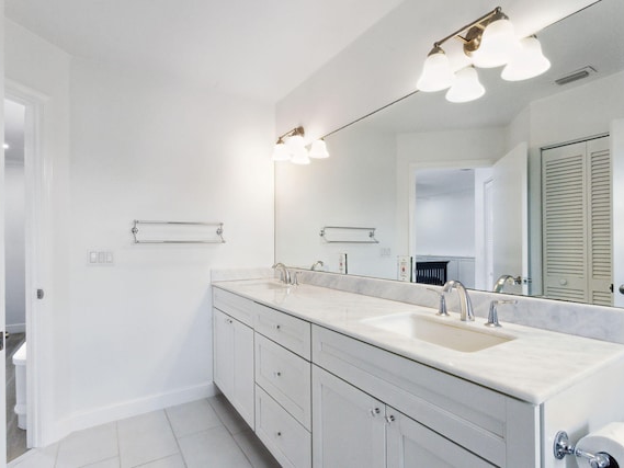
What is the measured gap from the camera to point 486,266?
56.3 inches

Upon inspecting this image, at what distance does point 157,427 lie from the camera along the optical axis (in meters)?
2.11

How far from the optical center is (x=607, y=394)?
0.91m

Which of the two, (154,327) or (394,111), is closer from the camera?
(394,111)

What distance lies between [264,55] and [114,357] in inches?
89.0

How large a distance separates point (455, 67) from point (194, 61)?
5.43 ft

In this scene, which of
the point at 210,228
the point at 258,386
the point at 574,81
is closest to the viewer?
the point at 574,81

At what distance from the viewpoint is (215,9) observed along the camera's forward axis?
169cm

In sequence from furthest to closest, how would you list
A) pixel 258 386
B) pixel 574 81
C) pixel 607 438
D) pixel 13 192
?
pixel 13 192, pixel 258 386, pixel 574 81, pixel 607 438

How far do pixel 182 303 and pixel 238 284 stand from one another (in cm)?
44

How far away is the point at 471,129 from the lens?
150cm

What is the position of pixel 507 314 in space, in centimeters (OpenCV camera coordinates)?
(75, 31, 128)

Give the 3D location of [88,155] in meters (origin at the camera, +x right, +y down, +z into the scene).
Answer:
(-1.47, -0.52, 2.13)

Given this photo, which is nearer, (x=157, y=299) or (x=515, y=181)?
(x=515, y=181)

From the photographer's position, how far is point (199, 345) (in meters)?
2.52

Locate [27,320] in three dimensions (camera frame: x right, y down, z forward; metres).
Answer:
(-1.67, 0.51, 1.90)

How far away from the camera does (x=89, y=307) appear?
2129 mm

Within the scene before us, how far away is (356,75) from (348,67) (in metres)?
0.11

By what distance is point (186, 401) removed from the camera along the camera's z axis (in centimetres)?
243

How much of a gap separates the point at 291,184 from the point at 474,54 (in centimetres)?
162

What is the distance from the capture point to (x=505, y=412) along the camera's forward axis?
72 cm

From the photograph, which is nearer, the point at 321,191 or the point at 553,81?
the point at 553,81

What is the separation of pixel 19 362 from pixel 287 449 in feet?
5.93
